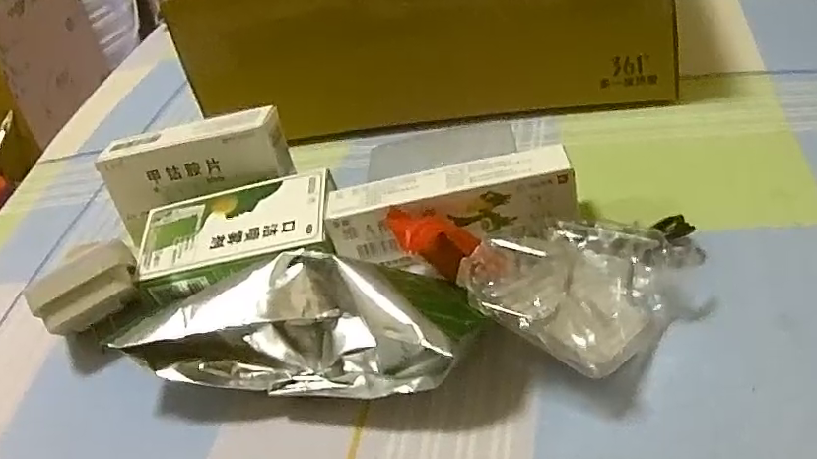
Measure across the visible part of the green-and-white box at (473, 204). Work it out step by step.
Actual size ≈ 12.9 cm
Edge pixels: (327, 236), (575, 182)
Size in the image = √((575 - 327)² + (236 - 182)²) = 254 px
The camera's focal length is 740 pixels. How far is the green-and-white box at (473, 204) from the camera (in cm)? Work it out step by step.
Depth = focal length · actual size / size in the image = 740 · 12.9 / 254 = 37.6 cm
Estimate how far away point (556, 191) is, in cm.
37.1
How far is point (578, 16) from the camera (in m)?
0.430
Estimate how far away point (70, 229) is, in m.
0.486
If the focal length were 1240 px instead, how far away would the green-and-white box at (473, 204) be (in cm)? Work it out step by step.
Depth = focal length · actual size / size in the image = 1240 · 12.9 / 254 = 63.0 cm
